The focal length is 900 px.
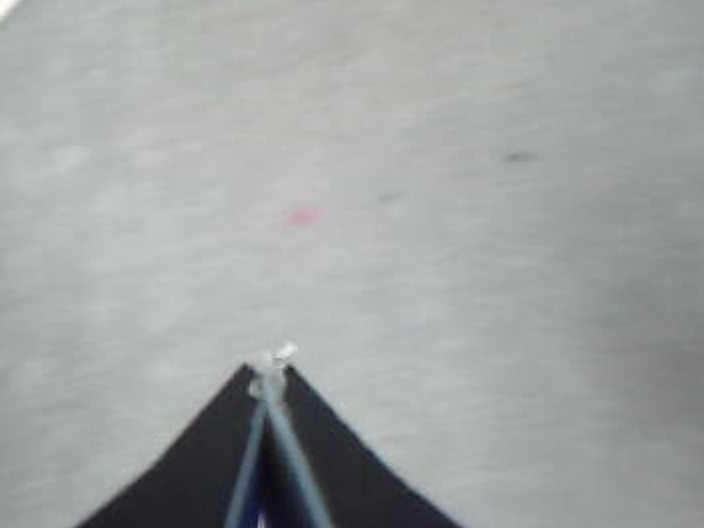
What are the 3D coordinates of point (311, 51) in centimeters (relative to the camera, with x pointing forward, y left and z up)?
(40.5, 1.8, 9.7)

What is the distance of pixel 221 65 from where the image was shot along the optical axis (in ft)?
1.36

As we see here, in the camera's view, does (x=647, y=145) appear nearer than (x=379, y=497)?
No

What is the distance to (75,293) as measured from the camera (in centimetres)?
37.9

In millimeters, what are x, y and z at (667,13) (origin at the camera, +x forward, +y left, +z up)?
(368, -126, 101)

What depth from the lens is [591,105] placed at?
0.36 meters

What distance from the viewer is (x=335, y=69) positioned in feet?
1.30

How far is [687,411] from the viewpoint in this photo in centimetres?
30.3

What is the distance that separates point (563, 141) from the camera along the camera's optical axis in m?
0.35

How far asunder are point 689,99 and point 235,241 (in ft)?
0.60

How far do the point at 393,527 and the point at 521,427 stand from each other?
23.3 cm

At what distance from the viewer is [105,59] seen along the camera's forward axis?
0.43 metres

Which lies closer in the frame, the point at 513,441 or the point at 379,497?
the point at 379,497

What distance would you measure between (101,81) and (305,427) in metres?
0.36

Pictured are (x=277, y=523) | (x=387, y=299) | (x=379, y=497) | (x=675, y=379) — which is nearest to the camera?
(x=379, y=497)

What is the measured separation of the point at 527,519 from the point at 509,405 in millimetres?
37

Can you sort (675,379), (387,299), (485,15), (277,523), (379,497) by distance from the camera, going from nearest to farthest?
(379,497)
(277,523)
(675,379)
(387,299)
(485,15)

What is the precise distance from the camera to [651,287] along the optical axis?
0.32m

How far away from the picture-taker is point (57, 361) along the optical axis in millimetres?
367

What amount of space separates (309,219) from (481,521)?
0.13m

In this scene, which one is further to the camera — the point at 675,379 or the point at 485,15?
the point at 485,15

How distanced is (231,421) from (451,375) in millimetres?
224

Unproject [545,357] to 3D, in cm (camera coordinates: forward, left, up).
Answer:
(32.1, -6.6, -3.2)
